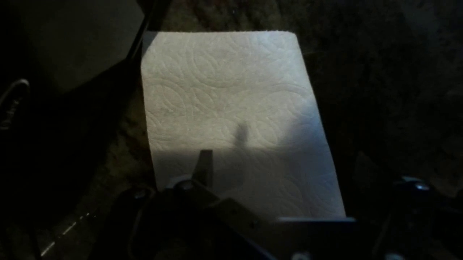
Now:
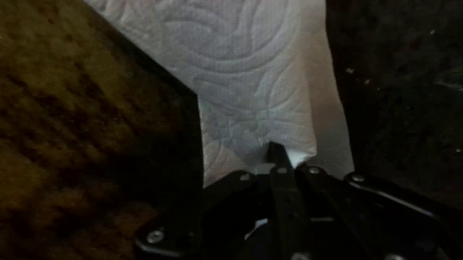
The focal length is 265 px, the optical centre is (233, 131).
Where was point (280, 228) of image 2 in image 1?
on the gripper
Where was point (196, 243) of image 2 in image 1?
on the gripper
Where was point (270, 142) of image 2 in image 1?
moved
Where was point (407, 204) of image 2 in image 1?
on the gripper
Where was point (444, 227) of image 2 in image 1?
on the gripper
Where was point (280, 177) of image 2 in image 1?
on the gripper
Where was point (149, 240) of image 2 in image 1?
on the gripper
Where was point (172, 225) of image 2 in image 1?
on the gripper
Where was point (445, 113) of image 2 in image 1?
out of view
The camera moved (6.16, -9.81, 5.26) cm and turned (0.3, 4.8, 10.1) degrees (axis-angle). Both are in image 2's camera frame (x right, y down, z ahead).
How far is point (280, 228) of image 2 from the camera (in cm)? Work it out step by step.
Match in image 1: it moves with the camera, so can't triangulate
Depth ≈ 8.1 cm
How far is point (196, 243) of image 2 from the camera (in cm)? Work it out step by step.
Match in image 1: it moves with the camera, so can't triangulate
Depth ≈ 8.7 cm
